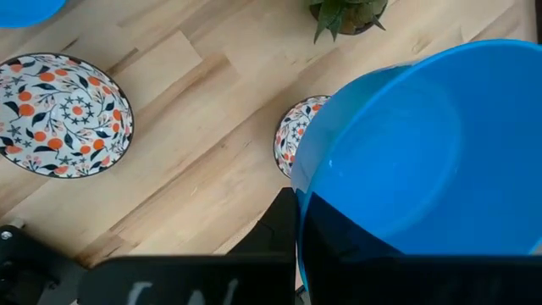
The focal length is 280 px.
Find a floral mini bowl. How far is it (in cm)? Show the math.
Position in the image: (66, 115)
Edge pixels: (66, 56), (66, 177)
Apparent size = 177 - 56 = 121 px
Real size ≈ 11.9 cm
Distance from the camera = focal length · real size / apparent size = 280 · 11.9 / 121 = 27.5 cm
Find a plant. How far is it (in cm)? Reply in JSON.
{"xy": [345, 15], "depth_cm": 28.9}
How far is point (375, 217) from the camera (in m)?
0.153
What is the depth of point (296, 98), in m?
0.394
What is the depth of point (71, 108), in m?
0.295
